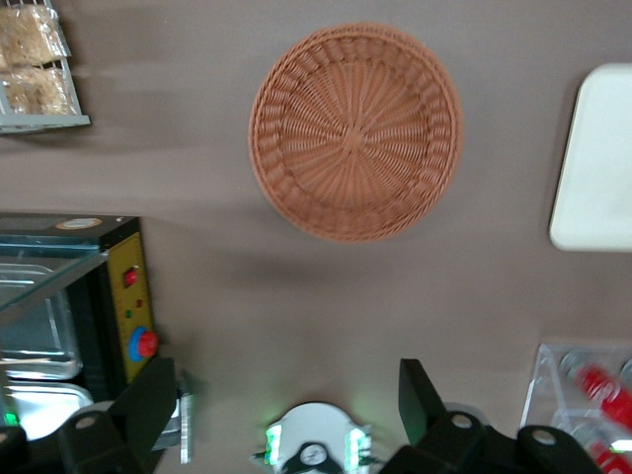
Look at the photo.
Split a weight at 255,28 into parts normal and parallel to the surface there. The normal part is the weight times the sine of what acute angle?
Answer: approx. 90°
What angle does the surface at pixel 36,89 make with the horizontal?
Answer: approx. 14°
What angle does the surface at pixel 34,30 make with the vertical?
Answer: approx. 77°
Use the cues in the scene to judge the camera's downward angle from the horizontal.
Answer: approx. 72°
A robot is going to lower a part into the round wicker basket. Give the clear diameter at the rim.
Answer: approx. 11 in
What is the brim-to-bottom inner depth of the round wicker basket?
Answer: approx. 2 in
